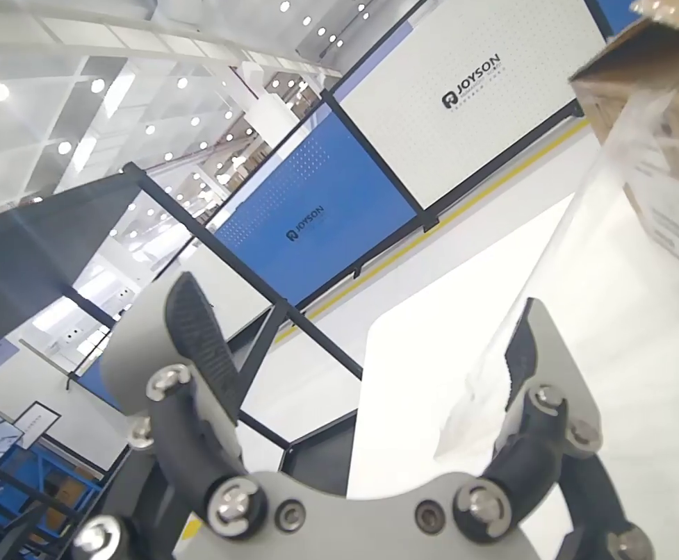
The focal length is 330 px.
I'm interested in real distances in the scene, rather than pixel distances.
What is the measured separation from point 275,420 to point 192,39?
15.959 feet

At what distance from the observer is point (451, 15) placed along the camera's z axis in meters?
1.792

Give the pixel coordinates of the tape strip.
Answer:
(630, 135)

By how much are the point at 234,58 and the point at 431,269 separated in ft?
14.524

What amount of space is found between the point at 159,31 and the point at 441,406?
17.537 feet

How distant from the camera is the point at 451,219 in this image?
7.390 feet

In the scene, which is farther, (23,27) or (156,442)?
(23,27)

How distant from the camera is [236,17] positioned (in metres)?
4.247

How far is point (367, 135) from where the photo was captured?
7.223 feet

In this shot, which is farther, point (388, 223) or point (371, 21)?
point (371, 21)

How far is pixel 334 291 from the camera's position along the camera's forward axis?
113.49 inches

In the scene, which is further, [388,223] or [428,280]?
[388,223]

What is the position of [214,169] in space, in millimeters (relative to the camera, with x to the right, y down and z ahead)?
(-1858, -1653, 5024)

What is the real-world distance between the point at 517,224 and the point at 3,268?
1820mm

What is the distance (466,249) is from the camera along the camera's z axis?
183.0 centimetres

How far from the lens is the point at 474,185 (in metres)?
2.246

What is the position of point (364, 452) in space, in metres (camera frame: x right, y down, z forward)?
(0.027, 0.187, 0.354)

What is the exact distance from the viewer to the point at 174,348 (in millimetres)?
88
